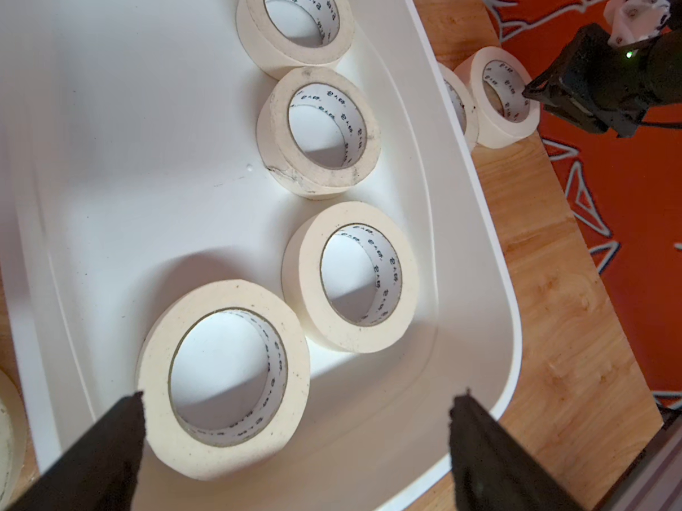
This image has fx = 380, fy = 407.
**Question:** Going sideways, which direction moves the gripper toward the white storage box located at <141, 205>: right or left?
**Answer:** Left.

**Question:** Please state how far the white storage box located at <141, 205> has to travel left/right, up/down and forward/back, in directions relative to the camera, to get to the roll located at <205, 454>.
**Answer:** Right 63 millimetres; down 143 millimetres; back 61 millimetres.

